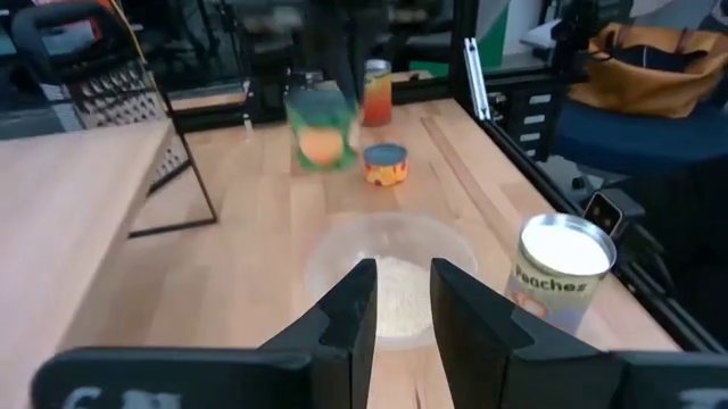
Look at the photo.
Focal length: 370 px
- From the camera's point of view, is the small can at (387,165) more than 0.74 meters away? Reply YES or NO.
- NO
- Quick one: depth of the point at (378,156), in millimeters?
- approx. 518 millimeters
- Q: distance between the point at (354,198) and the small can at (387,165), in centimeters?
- approx. 6.3 centimeters
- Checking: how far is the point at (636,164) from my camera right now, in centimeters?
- approx. 109.1 centimeters
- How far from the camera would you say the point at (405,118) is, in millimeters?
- approx. 677 millimeters
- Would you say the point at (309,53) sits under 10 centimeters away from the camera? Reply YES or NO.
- NO
